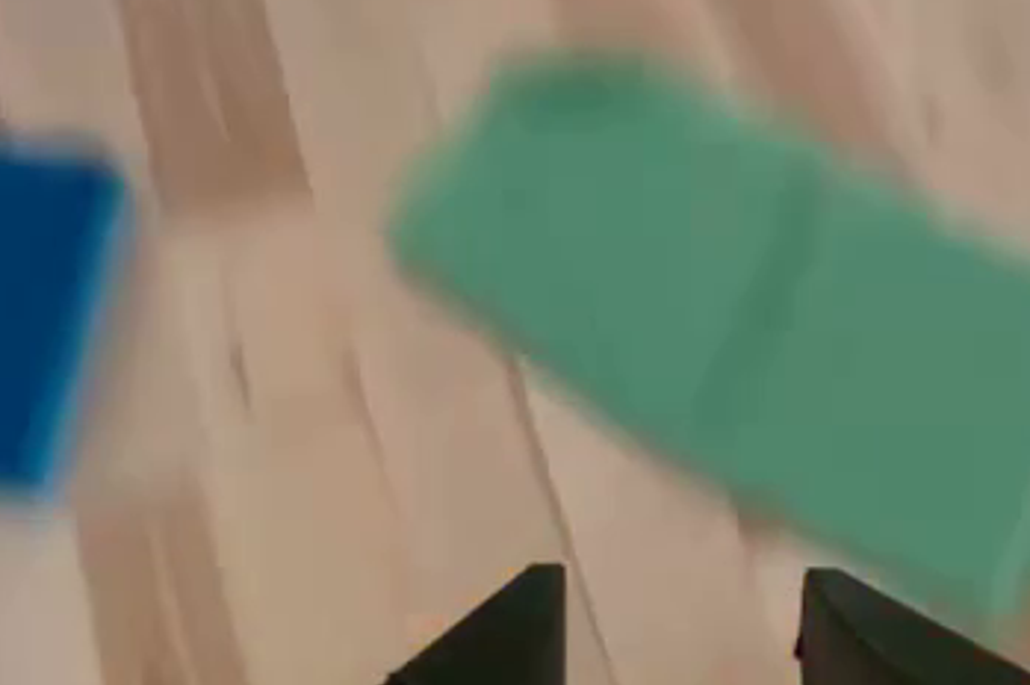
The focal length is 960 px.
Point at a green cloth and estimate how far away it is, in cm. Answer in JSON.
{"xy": [821, 343], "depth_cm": 27.1}
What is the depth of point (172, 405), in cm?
27.7
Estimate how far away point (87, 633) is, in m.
0.26
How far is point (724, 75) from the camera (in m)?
0.29
